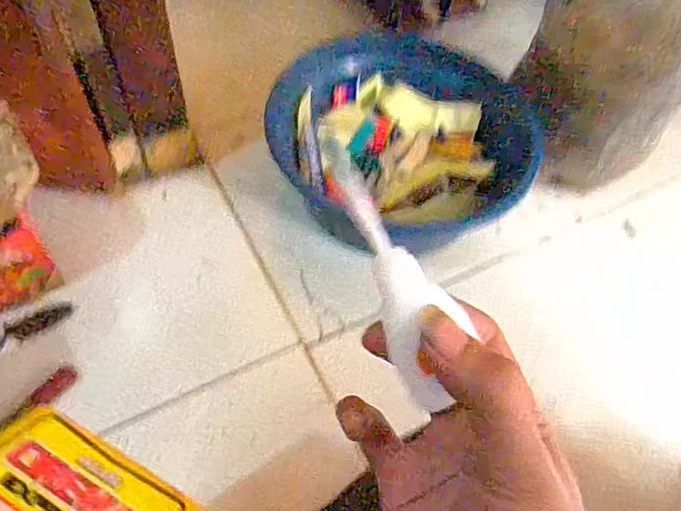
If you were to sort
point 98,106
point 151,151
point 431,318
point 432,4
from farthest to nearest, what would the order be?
point 432,4
point 151,151
point 98,106
point 431,318

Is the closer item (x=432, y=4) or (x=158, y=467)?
(x=158, y=467)

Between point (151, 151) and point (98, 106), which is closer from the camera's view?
point (98, 106)

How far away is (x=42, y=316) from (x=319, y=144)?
407 mm

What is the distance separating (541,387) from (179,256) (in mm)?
494

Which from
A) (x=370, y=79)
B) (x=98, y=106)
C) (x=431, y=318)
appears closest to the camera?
(x=431, y=318)

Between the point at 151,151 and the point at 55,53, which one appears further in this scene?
the point at 151,151

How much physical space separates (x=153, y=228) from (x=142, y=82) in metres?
0.185

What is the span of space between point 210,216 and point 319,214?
0.149m

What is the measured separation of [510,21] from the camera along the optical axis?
1069 millimetres

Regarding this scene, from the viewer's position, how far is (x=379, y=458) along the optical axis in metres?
0.245

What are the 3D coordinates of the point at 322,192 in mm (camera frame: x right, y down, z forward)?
(-24, -87, 757)

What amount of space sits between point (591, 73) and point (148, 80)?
548 millimetres

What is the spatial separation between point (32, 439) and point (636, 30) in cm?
70.2

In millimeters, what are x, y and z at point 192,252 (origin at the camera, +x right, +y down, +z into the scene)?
(-195, -4, 723)

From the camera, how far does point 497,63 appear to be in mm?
1111

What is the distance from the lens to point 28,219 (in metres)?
0.561

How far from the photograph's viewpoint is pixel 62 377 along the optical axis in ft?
1.994

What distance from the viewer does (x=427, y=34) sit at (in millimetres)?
1043

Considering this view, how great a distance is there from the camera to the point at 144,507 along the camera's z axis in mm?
248

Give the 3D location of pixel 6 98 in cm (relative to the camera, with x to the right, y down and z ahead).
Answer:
(-36.1, -16.9, 59.1)

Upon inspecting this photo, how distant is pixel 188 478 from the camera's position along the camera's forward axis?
0.568 meters

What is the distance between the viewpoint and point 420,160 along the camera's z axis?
74.4cm
